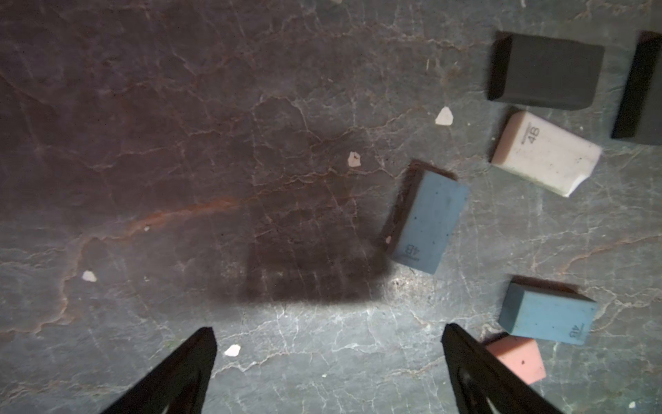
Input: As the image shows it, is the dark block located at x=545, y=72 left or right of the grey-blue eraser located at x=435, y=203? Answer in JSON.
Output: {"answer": "right"}
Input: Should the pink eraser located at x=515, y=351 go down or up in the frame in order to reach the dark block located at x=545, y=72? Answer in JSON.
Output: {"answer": "up"}
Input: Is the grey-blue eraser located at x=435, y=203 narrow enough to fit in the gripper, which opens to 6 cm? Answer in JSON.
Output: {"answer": true}
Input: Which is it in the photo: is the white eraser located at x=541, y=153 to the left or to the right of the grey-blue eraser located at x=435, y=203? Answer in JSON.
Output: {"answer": "right"}
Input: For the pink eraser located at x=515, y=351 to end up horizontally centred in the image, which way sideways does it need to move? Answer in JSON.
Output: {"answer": "left"}
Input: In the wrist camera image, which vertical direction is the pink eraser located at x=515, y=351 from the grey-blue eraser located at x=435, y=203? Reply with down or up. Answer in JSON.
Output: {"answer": "down"}
